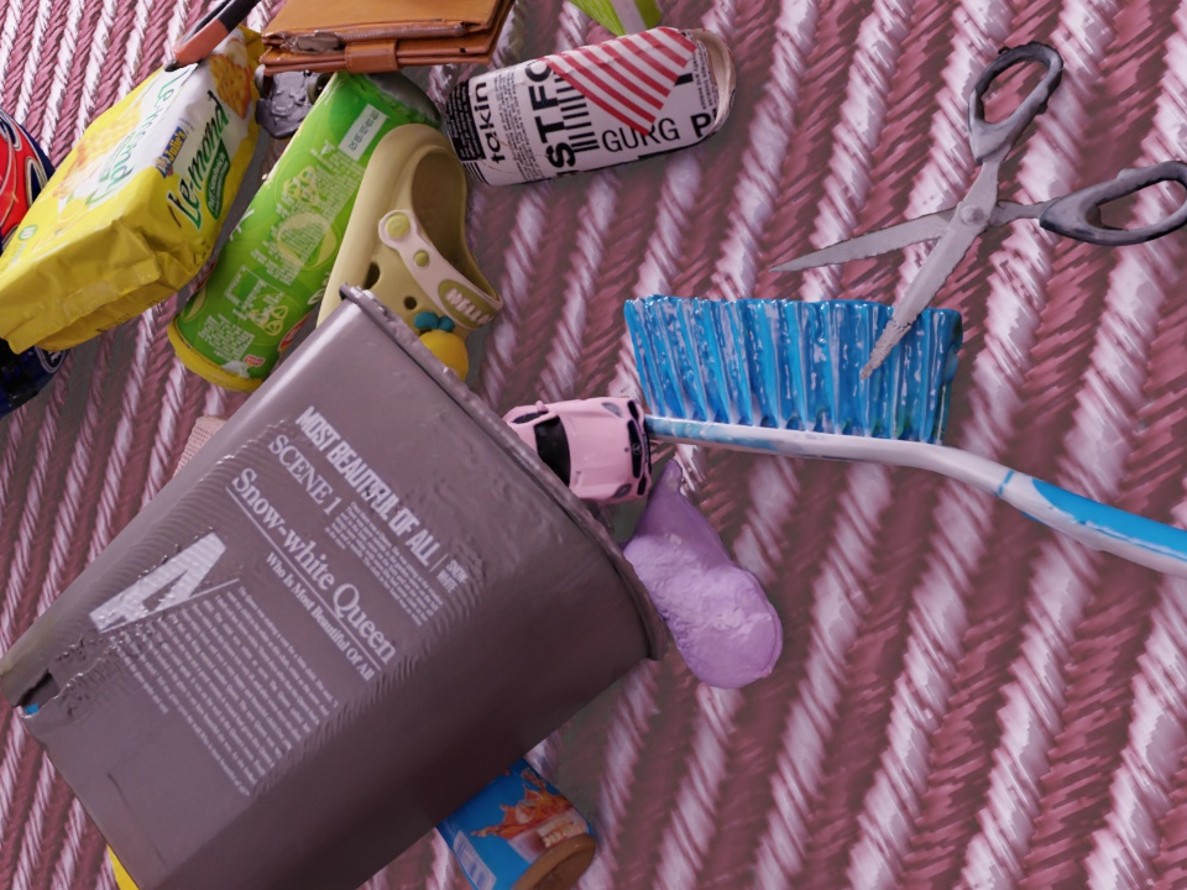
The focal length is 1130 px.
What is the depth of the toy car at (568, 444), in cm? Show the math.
Edge pixels: (503, 420), (643, 420)
Real size across the line of sight ≈ 7.2 cm
Size in pixels = 643 - 503 = 140 px
Distance = focal length * real size / size in pixels = 1130 * 7.2 / 140 = 58.1 cm
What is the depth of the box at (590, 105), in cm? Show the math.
Edge pixels: (452, 144), (734, 69)
Real size across the line of sight ≈ 15.9 cm
Size in pixels = sqrt((734 - 452)^2 + (144 - 69)^2) = 292 px
Distance = focal length * real size / size in pixels = 1130 * 15.9 / 292 = 61.5 cm
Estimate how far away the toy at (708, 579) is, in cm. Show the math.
Edge pixels: (657, 479), (768, 675)
Real size across the line of sight ≈ 11.0 cm
Size in pixels = sqrt((768 - 657)^2 + (675 - 479)^2) = 225 px
Distance = focal length * real size / size in pixels = 1130 * 11.0 / 225 = 55.2 cm
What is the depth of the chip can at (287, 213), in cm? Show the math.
Edge pixels: (403, 75), (200, 376)
Real size across the line of sight ≈ 22.7 cm
Size in pixels = sqrt((403 - 200)^2 + (376 - 75)^2) = 363 px
Distance = focal length * real size / size in pixels = 1130 * 22.7 / 363 = 70.7 cm
